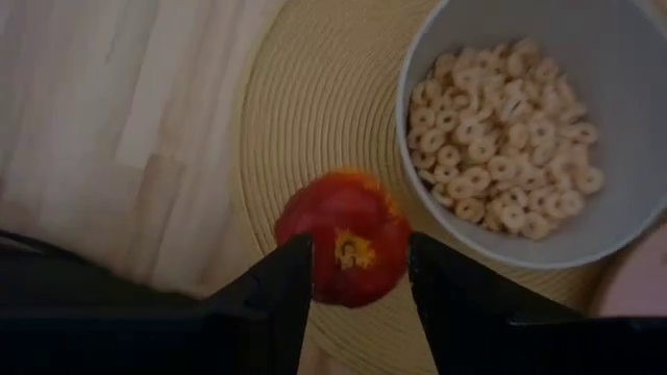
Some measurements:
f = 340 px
Question: Which of the red apple at (344, 239) and the surface at (154, 225) is at the greater distance from the camera?
Answer: The surface at (154, 225)

Question: Which is closer to where the photo was taken from, the surface at (585, 225) or the surface at (370, 345)?
Answer: The surface at (585, 225)

Question: At what distance from the camera does the surface at (454, 57) appear? Use cm.
Answer: About 23.0cm

